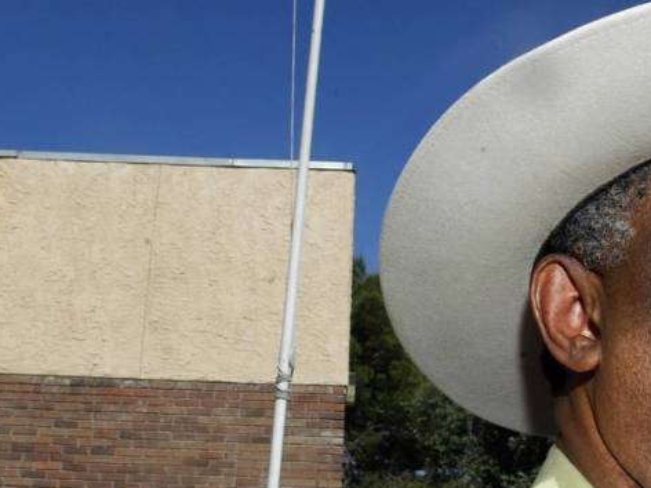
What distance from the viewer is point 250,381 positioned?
29.9 feet

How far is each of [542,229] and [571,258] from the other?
0.39 ft

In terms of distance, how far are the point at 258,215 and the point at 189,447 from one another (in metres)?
2.32

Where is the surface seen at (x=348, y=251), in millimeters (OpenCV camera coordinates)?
(236, 77, 9492)

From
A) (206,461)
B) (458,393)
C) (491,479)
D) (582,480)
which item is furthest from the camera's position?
(491,479)

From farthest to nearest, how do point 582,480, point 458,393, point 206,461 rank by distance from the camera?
point 206,461 > point 458,393 > point 582,480

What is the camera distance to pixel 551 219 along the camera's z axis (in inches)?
65.8

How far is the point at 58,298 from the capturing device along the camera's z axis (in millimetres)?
9362

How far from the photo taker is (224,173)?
9685 millimetres

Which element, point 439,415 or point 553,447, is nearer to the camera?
point 553,447

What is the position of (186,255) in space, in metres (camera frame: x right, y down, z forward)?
(-1.33, 0.12, 9.43)

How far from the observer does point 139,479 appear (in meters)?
8.81

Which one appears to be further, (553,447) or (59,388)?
(59,388)

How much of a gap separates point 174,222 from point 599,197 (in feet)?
26.9

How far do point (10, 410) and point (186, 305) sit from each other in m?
1.82

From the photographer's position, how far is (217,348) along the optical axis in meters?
9.22

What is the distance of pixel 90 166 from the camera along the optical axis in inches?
382

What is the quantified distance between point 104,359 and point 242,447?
1.56 meters

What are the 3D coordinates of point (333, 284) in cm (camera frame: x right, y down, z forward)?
(8, 40, 938)

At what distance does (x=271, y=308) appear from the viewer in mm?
9285

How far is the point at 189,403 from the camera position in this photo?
9048 mm

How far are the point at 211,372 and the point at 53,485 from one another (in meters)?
1.68
